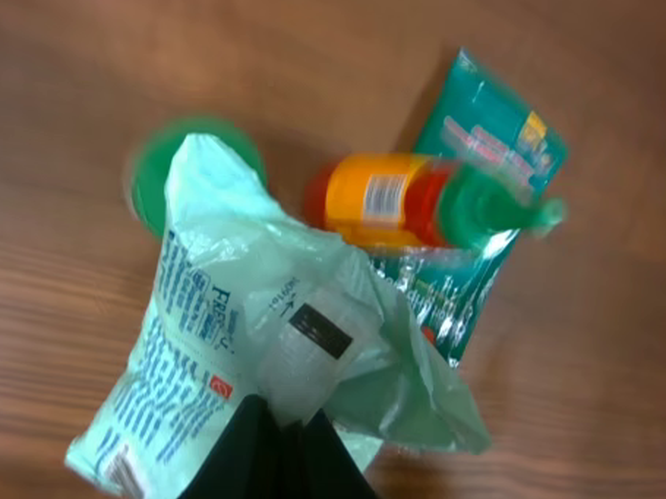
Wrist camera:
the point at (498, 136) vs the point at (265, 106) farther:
The point at (498, 136).
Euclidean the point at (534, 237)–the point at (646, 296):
0.178 m.
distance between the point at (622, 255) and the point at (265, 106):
0.396 m.
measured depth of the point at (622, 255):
0.507 m.
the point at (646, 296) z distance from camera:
0.531 m.
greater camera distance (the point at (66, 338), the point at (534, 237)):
The point at (534, 237).
